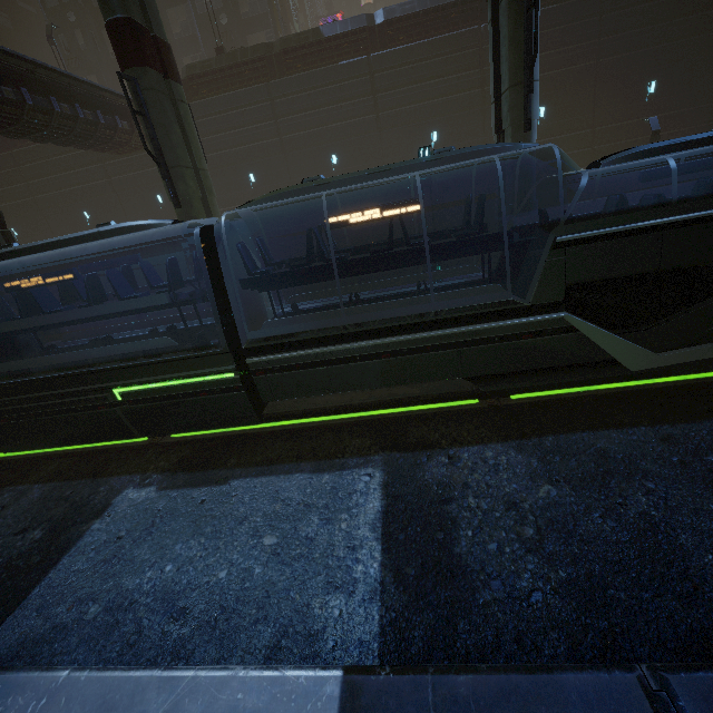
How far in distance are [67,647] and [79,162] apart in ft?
92.5

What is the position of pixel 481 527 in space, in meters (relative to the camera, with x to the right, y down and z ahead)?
(2.23, 3.04, 6.34)

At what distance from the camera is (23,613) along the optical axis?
6488 mm

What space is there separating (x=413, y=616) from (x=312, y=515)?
9.16 feet

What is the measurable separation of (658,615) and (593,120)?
25.0 meters

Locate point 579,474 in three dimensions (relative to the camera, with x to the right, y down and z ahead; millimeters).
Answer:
(4391, 2310, 7008)

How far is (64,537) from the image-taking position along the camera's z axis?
809 centimetres

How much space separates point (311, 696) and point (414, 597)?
2.04 meters

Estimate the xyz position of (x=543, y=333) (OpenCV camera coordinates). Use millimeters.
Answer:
(3824, -468, 7305)

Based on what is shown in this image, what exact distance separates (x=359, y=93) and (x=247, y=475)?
2177 cm

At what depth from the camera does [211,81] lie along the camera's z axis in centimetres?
2153

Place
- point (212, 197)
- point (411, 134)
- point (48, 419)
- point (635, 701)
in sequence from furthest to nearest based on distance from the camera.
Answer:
point (411, 134)
point (212, 197)
point (48, 419)
point (635, 701)

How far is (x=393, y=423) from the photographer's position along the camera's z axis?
973 centimetres

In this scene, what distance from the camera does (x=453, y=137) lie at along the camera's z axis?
69.7ft

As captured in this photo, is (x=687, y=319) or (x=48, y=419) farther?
(x=48, y=419)

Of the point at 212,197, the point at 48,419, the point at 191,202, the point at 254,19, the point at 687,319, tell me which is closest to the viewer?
the point at 687,319

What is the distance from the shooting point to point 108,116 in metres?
19.1

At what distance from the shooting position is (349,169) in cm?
2239

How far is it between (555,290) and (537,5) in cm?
692

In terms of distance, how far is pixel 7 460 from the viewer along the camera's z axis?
11.7 metres

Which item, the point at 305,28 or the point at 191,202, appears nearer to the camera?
the point at 191,202

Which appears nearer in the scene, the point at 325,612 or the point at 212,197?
the point at 325,612

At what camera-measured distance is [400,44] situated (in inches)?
787
